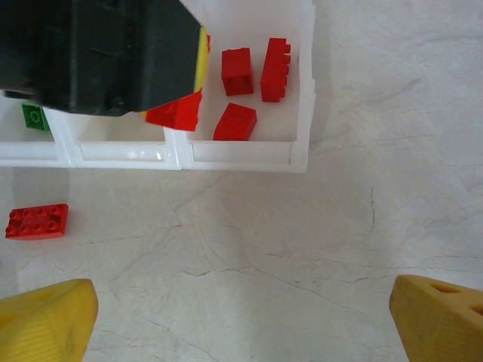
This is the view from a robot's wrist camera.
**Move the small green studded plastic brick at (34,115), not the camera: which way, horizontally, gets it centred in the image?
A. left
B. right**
B.

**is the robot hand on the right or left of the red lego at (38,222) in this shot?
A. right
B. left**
A.

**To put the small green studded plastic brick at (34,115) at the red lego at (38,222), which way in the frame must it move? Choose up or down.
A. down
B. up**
A.

